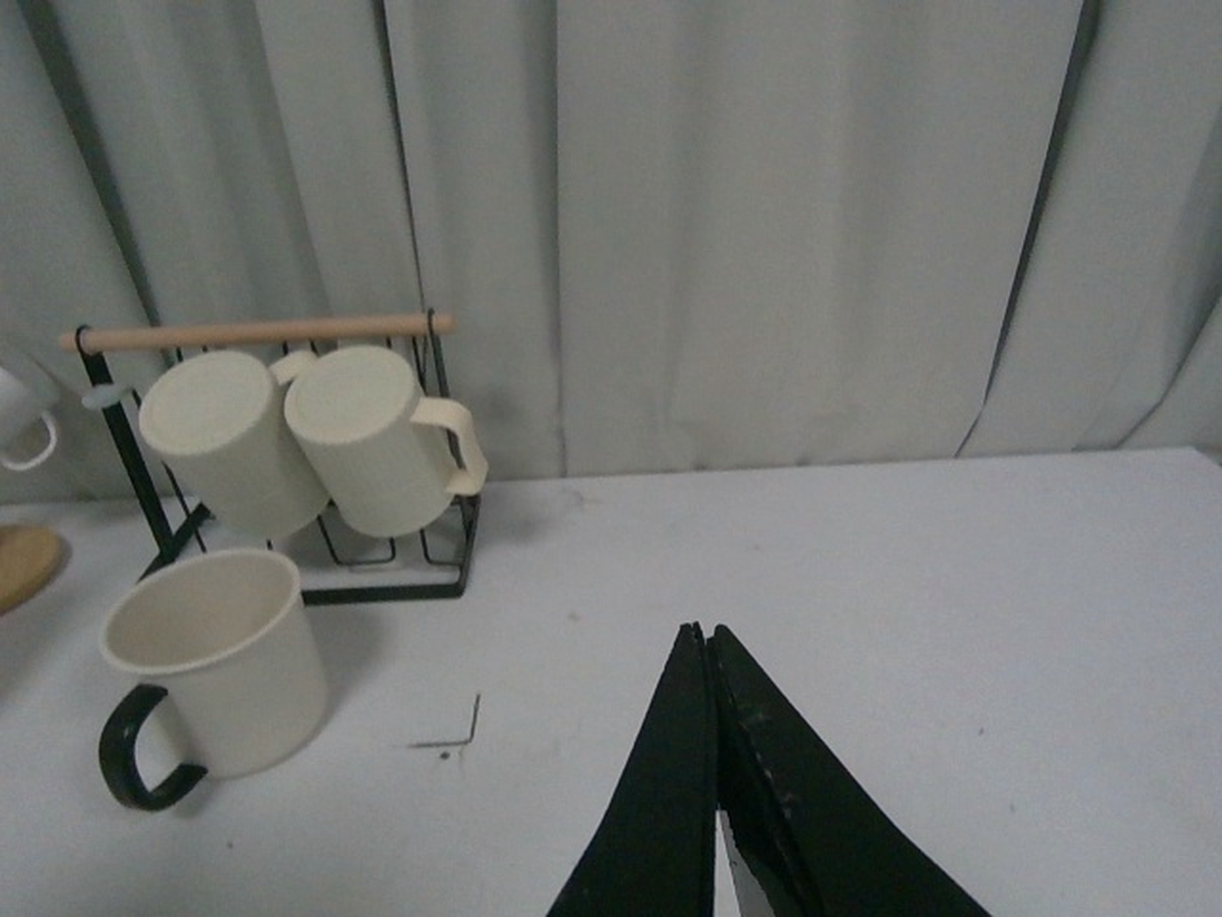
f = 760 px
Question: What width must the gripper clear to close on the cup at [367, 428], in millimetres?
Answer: 85 mm

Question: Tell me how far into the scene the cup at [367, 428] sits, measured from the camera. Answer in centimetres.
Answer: 41.7 cm

